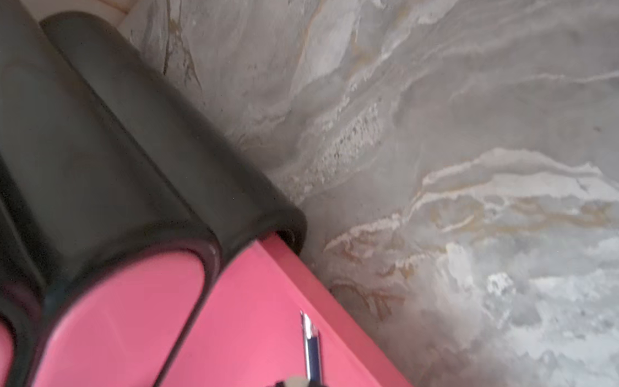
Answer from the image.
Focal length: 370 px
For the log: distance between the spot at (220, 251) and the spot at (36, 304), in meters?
About 0.057 m
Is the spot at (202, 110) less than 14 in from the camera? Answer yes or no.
Yes
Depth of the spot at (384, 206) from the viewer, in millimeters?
About 170 mm
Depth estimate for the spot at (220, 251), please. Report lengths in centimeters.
About 13.2 cm
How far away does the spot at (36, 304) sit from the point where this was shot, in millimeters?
About 85 mm
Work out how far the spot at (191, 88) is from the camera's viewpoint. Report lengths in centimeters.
About 23.8 cm
